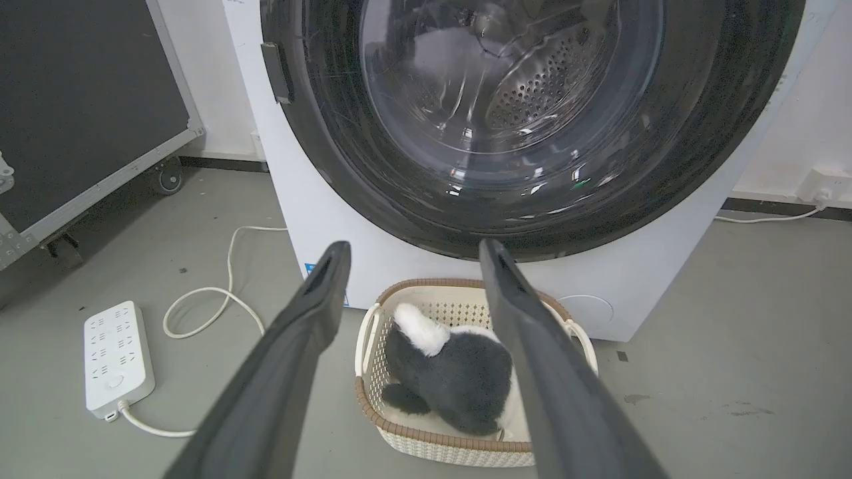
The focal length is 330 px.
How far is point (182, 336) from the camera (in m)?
0.631
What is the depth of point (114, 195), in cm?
105.3
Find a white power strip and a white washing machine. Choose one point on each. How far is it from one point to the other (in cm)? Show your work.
White power strip: pixel (116, 363), depth ≈ 55.8 cm
White washing machine: pixel (546, 125), depth ≈ 40.5 cm
Offset across the image ≈ 79.7 cm
Depth offset = 55.8 - 40.5 = 15.3 cm
Distance = sqrt(offset across the image^2 + depth offset^2) = sqrt(79.7^2 + 15.3^2) = 81.2 cm
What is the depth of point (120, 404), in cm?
51.1
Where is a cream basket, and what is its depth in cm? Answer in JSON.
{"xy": [448, 300], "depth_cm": 54.7}
